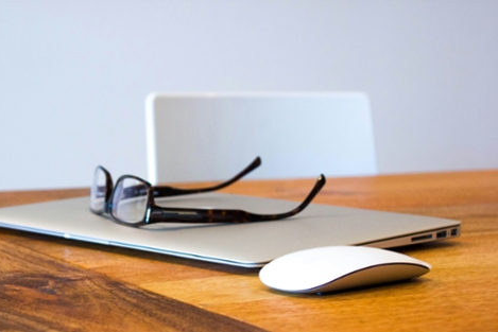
Please tell me the depth of the eyeglasses located at (149, 212) as seen from the camera. Use inches.
=> Roughly 31.8 in.
Say the depth of the glasses lens located at (130, 201). Use inches.
=> Roughly 33.4 in.
The silver laptop located at (226, 236) and the eyeglasses located at (149, 212): distance in inches?
=> Roughly 2.5 in.
How far away from the viewer does the glasses temple arm located at (230, 214) sit in inches?
=> Roughly 32.6 in.
between the computer mouse located at (340, 269) and the silver laptop located at (226, 236) which is further from camera
=> The silver laptop.
Measure longest side of the computer mouse located at (340, 269). Use inches.
=> Roughly 4.0 in.
